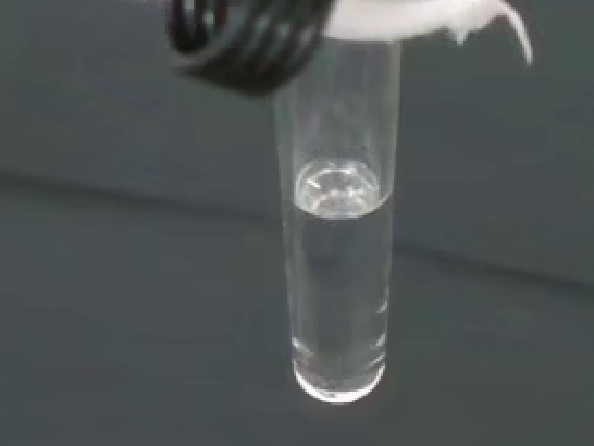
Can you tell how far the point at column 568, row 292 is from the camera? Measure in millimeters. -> 501 mm
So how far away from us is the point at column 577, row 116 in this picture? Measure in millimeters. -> 567 mm
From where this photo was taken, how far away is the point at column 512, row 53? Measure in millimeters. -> 593 mm
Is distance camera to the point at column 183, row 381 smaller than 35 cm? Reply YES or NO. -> NO
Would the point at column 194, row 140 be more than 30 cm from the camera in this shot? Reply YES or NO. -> YES
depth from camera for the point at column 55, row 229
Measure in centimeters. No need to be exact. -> 51 cm
